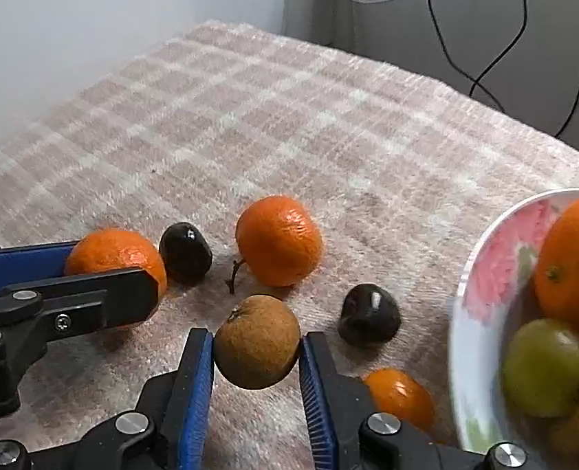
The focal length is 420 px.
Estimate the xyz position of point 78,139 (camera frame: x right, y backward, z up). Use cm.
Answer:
(-14.4, -26.2, 6.6)

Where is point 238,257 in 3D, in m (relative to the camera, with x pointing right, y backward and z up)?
(-0.023, -0.194, -0.010)

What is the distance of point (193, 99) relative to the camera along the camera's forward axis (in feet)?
0.938

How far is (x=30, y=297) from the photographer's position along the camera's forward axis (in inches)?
3.81

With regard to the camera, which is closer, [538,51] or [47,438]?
[47,438]

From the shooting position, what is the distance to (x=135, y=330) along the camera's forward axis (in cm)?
16.6

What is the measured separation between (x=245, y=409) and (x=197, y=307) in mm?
51

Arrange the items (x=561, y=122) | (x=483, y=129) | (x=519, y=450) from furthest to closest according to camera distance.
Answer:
(x=561, y=122) → (x=483, y=129) → (x=519, y=450)

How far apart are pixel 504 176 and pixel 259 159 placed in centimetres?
14.4

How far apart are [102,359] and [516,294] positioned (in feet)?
0.555

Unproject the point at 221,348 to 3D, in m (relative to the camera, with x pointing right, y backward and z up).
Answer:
(-0.019, -0.113, -0.031)

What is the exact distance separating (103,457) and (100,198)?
0.598 ft

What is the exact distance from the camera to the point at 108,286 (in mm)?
122

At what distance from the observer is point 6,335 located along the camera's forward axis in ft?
0.271

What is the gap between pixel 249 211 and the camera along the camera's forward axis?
175mm

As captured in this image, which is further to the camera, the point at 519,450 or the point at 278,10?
the point at 278,10

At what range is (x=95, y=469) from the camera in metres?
0.061

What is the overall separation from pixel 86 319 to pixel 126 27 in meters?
0.336

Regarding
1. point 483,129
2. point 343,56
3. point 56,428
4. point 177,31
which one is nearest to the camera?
point 56,428

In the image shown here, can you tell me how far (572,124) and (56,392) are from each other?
1.998 ft

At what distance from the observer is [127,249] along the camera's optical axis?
0.476 feet

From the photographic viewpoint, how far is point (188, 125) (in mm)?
264
